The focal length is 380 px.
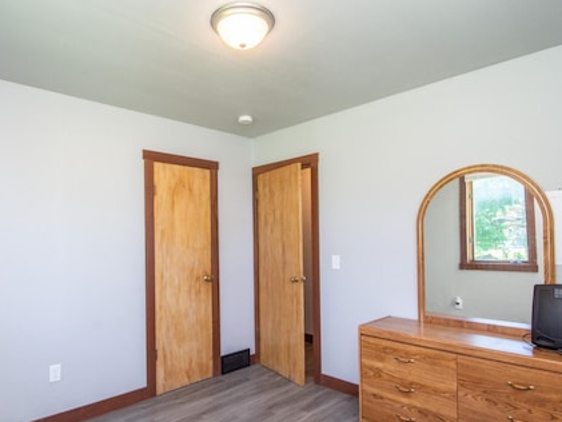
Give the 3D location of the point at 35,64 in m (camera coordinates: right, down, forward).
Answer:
(-1.54, -0.91, 2.29)

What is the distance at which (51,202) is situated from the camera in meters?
2.67

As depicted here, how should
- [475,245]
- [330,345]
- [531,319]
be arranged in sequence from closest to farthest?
[531,319] → [475,245] → [330,345]

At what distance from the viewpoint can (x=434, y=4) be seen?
192cm

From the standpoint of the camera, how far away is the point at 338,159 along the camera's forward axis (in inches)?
136

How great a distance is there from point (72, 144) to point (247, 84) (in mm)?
1415

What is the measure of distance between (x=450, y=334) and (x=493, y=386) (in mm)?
404

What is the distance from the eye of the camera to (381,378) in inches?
102

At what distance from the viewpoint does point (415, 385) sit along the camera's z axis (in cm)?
242

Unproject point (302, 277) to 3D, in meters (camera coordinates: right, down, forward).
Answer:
(0.18, 0.61, 3.44)

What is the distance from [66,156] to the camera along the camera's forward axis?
109 inches

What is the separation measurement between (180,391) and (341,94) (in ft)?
9.39

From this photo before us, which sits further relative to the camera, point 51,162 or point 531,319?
point 51,162

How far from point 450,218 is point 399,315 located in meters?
0.83

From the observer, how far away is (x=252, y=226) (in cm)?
410

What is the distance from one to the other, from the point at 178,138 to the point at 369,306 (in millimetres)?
2275

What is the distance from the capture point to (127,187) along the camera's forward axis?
3115mm

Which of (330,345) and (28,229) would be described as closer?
(28,229)

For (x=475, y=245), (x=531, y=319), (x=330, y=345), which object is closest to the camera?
(x=531, y=319)

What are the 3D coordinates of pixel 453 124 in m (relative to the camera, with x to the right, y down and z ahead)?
(1.20, -0.60, 2.81)

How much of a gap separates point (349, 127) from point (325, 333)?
1862 mm

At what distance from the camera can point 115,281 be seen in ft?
9.77
